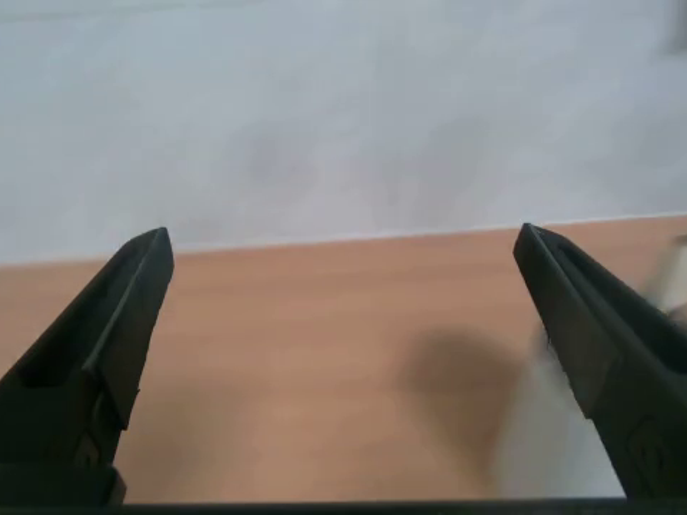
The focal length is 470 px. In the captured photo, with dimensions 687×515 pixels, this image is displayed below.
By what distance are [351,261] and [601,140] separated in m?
0.486

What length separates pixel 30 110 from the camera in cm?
67.4

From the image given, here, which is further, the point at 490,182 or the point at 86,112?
the point at 490,182

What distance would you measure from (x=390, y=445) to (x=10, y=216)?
747 mm

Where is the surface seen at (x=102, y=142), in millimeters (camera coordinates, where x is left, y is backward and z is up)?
(389, -717, 185)

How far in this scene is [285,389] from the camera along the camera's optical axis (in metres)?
0.571

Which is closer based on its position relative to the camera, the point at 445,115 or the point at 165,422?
the point at 165,422

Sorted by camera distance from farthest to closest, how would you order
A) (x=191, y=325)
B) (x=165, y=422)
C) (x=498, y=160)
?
1. (x=498, y=160)
2. (x=191, y=325)
3. (x=165, y=422)

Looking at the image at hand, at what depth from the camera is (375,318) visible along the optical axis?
68.5cm

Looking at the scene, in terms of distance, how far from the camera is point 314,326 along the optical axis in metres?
0.664

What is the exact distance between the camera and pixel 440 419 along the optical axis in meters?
0.543

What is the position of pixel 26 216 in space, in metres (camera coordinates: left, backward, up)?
(0.563, -0.777, 0.072)

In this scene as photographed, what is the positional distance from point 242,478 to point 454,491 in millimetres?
214

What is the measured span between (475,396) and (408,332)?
0.131 m

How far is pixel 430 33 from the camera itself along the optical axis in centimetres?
69.1

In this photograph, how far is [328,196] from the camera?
83.2 cm

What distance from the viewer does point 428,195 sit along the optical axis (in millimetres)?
856

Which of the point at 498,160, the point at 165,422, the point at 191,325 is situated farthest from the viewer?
the point at 498,160

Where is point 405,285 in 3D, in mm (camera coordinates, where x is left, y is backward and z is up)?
(-98, -752, -45)

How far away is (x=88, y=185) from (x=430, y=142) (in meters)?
0.586

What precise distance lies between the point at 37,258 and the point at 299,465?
62.7 centimetres

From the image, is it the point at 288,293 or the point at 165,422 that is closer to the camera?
the point at 165,422

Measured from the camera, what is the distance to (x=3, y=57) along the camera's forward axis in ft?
2.063
